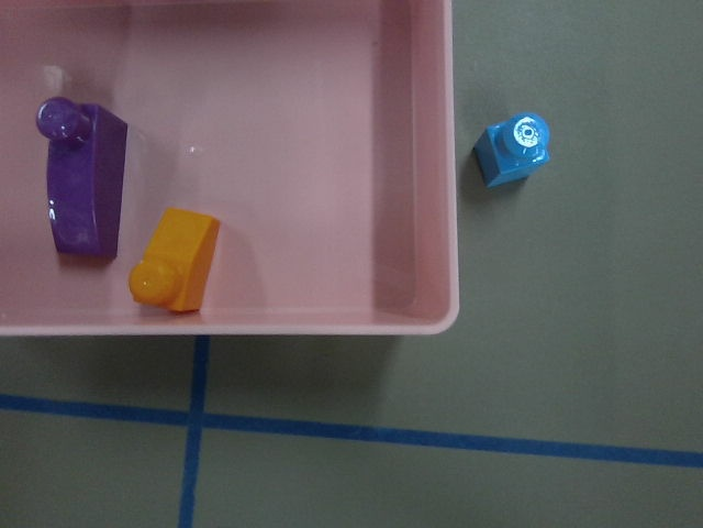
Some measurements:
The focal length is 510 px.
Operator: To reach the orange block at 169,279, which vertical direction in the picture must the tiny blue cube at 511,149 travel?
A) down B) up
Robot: A) down
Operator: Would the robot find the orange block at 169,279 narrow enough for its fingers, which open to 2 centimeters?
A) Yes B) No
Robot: B) No
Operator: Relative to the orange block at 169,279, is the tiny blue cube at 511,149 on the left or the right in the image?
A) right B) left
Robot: A) right
